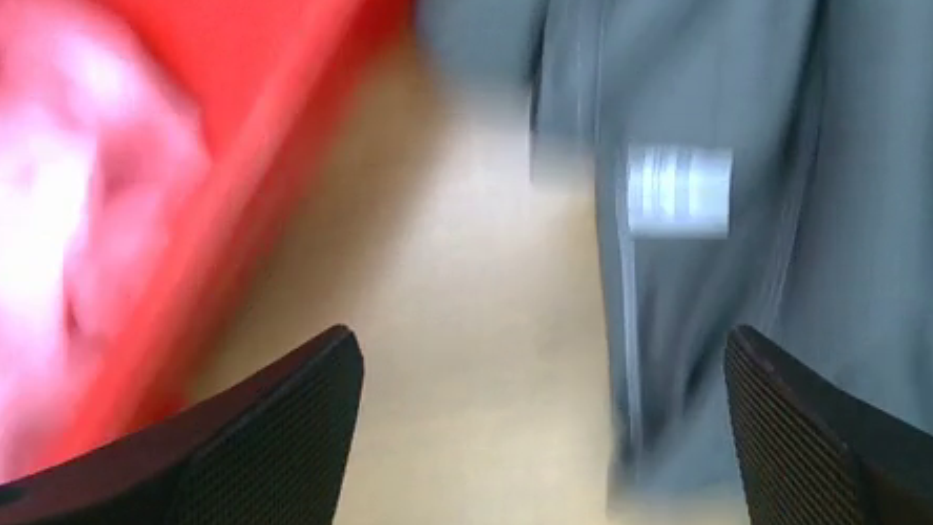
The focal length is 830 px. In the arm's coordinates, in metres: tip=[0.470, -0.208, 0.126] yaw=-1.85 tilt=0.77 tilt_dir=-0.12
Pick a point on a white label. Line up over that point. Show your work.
White label: at (679, 190)
Spot straight below the gripper: (605, 262)
Offset right in the picture: about 0.022 m
Offset up in the picture: about 0.022 m
Picture right, in the arm's axes = (cos(yaw), sin(yaw)) = (cos(-1.85), sin(-1.85)) = (-0.276, -0.961)
Picture up, in the arm's axes = (-sin(yaw), cos(yaw)) = (0.961, -0.276)
Move = offset right * picture right + offset up * picture up = 0.022 * (-0.276, -0.961) + 0.022 * (0.961, -0.276) = (0.015, -0.027) m
New position = tip + move = (0.470, -0.208) + (0.015, -0.027) = (0.485, -0.235) m
Length of the move = sqrt(0.015^2 + (-0.027)^2) = 0.031 m
Already lined up (within 0.02 m)? 0.031 >= 0.02, so no
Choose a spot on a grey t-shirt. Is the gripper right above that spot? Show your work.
Grey t-shirt: at (923, 43)
Spot straight below the gripper: (605, 262)
Offset right in the picture: about 0.089 m
Offset up in the picture: about 0.063 m
Picture right, in the arm's axes = (cos(yaw), sin(yaw)) = (cos(-1.85), sin(-1.85)) = (-0.276, -0.961)
Picture up, in the arm's axes = (-sin(yaw), cos(yaw)) = (0.961, -0.276)
Move = offset right * picture right + offset up * picture up = 0.089 * (-0.276, -0.961) + 0.063 * (0.961, -0.276) = (0.036, -0.103) m
New position = tip + move = (0.470, -0.208) + (0.036, -0.103) = (0.506, -0.311) m
Length of the move = sqrt(0.036^2 + (-0.103)^2) = 0.109 m
Lined up (within 0.02 m)? 0.109 >= 0.02, so no
